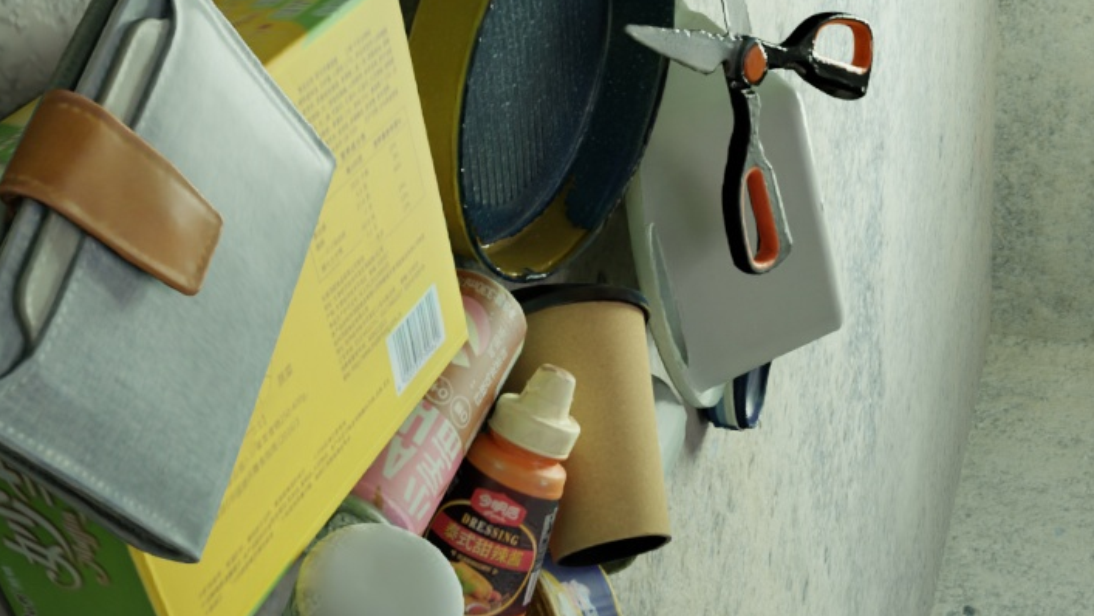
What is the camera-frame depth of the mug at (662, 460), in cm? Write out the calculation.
Edges: (624, 372), (610, 573)
Real size across the line of sight ≈ 11.6 cm
Size in the image = sqrt((624 - 610)^2 + (573 - 372)^2) = 201 px
Focal length ≈ 1420 px
Depth = focal length * real size / size in the image = 1420 * 11.6 / 201 = 82.0 cm
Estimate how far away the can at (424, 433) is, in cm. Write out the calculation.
Edges: (464, 269), (319, 538)
Real size across the line of sight ≈ 13.5 cm
Size in the image = sqrt((464 - 319)^2 + (538 - 269)^2) = 306 px
Depth = focal length * real size / size in the image = 1420 * 13.5 / 306 = 62.6 cm
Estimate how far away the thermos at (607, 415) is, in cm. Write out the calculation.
Edges: (570, 284), (602, 567)
Real size across the line of sight ≈ 14.5 cm
Size in the image = sqrt((602 - 570)^2 + (567 - 284)^2) = 285 px
Depth = focal length * real size / size in the image = 1420 * 14.5 / 285 = 72.2 cm
